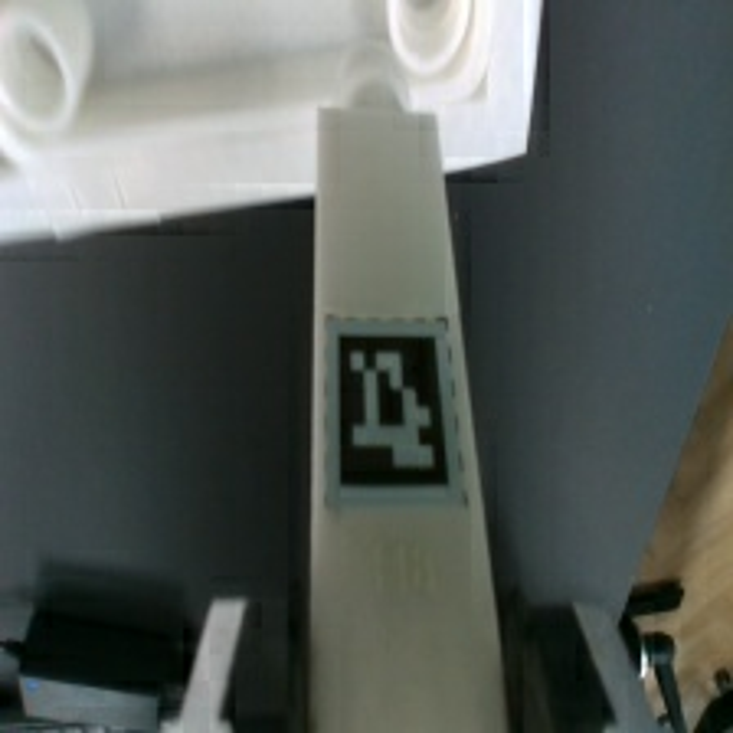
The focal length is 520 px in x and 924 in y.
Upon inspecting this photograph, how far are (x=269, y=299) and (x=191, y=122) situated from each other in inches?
3.60

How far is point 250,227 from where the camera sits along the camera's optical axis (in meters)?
0.285

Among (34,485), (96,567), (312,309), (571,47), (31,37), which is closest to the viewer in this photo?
(31,37)

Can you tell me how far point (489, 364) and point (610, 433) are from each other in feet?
0.351

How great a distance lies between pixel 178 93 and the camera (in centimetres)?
23.4

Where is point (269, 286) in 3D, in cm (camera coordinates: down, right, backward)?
(-2.5, -6.0, -30.4)

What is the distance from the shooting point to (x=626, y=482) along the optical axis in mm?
406

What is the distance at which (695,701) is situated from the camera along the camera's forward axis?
2418 millimetres

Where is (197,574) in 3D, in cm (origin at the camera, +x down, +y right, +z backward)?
(9.9, -14.4, -42.9)

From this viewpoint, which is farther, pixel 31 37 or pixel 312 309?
pixel 312 309

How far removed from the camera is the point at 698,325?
0.337m

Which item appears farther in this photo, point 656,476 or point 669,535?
point 669,535

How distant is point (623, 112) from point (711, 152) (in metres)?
0.057

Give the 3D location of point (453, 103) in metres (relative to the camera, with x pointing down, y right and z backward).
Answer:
(-0.064, 0.036, -0.228)

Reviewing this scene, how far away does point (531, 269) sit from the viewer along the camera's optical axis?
1.013 feet

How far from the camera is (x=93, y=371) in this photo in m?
0.325

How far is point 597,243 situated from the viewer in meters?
0.303

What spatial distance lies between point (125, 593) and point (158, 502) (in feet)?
0.281

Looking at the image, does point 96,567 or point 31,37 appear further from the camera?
point 96,567

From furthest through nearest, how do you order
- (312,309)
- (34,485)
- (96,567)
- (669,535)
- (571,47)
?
1. (669,535)
2. (96,567)
3. (34,485)
4. (312,309)
5. (571,47)

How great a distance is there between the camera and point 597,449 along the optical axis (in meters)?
0.385

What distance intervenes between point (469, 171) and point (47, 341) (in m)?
0.255

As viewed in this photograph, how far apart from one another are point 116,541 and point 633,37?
39.6 cm
